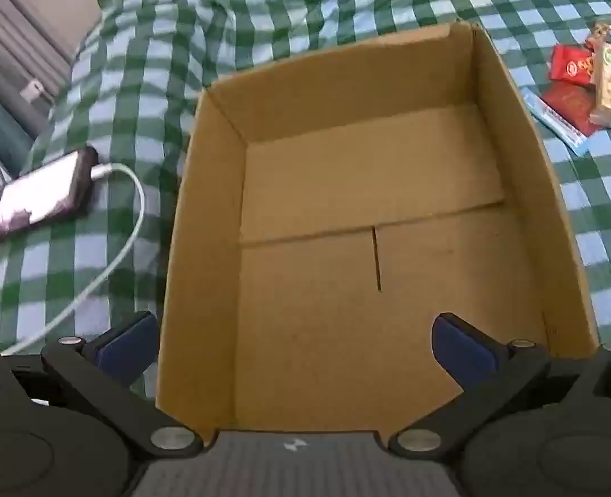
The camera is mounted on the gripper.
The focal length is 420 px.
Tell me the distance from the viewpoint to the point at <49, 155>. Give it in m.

0.395 m

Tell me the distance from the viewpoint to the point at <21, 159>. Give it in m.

0.718 m

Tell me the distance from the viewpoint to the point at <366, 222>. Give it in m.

0.369 m

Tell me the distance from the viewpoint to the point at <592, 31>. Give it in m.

0.373 m

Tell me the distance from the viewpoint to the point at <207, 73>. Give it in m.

0.511 m

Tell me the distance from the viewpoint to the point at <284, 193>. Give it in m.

0.410 m

